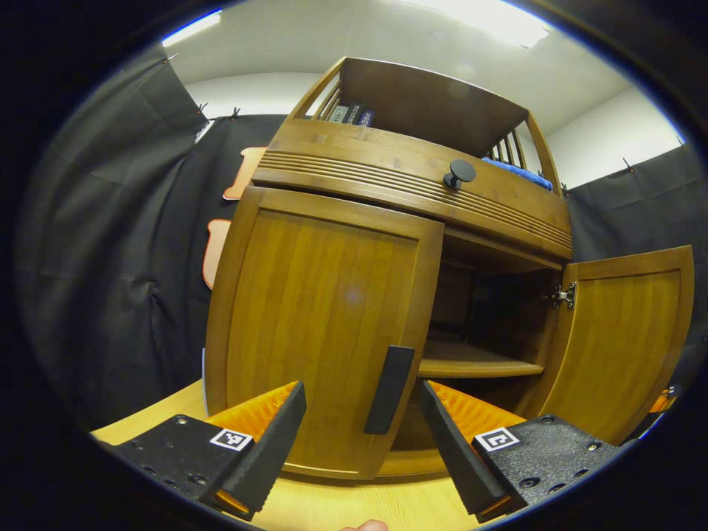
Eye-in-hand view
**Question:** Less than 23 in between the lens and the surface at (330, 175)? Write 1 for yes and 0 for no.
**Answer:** 1

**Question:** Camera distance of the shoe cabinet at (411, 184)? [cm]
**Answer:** 28.7 cm

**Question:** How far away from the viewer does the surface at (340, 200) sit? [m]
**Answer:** 0.283 m

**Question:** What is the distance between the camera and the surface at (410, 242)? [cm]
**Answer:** 28.0 cm

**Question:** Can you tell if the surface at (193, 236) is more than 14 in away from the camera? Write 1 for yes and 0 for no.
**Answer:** 1

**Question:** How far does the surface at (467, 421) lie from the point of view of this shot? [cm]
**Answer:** 8.2 cm

